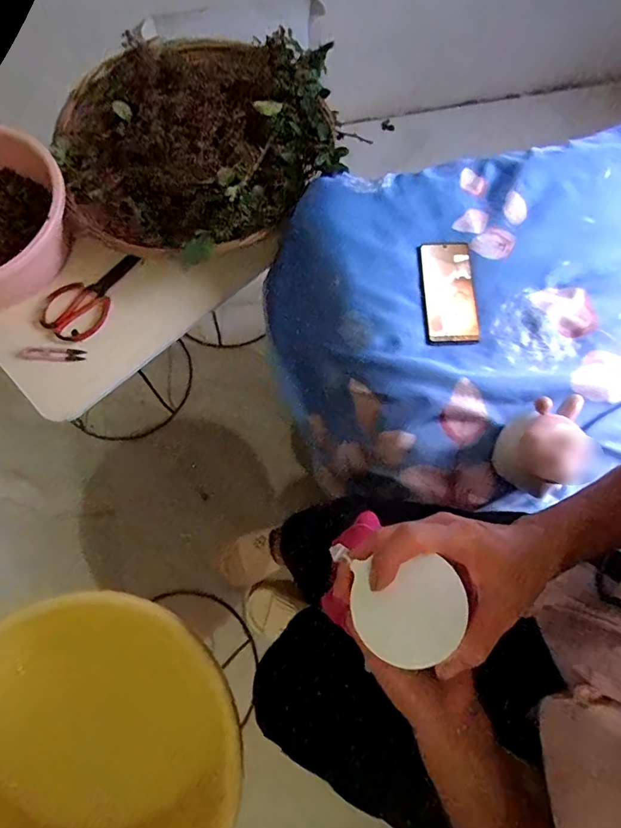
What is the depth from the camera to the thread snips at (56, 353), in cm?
79.4
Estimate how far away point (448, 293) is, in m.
0.688
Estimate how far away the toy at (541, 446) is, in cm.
59.4
